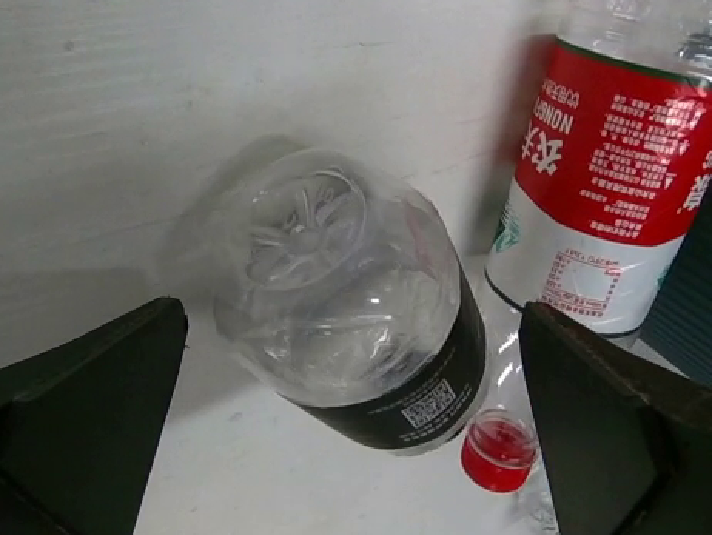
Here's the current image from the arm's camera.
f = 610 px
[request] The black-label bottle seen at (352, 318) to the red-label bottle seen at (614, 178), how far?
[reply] 10 centimetres
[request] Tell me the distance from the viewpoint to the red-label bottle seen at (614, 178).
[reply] 19 centimetres
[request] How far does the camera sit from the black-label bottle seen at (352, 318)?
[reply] 14 centimetres
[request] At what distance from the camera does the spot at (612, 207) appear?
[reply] 19 centimetres
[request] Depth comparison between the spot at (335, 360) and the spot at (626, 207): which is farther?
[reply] the spot at (626, 207)
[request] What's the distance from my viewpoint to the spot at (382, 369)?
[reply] 15 centimetres
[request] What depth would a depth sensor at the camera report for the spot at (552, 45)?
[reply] 21 centimetres
